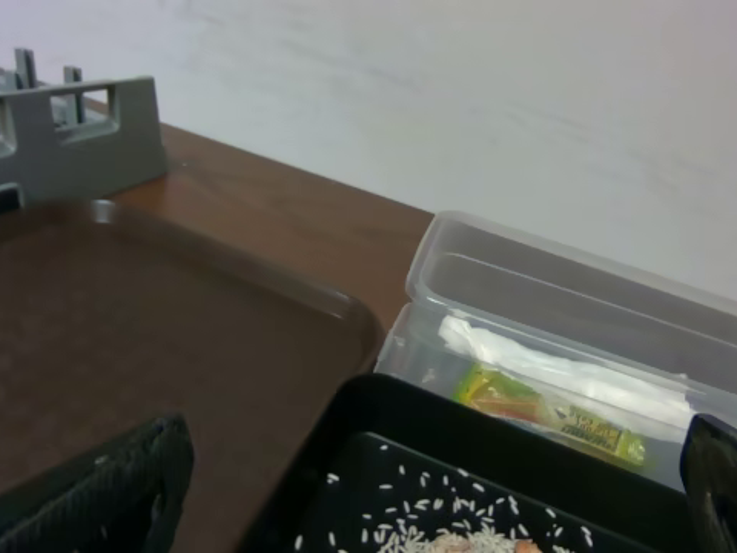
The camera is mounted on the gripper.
### What's the distance from the claw tips to the black tray located at 442,438 (cm)?
approx. 21.8 cm

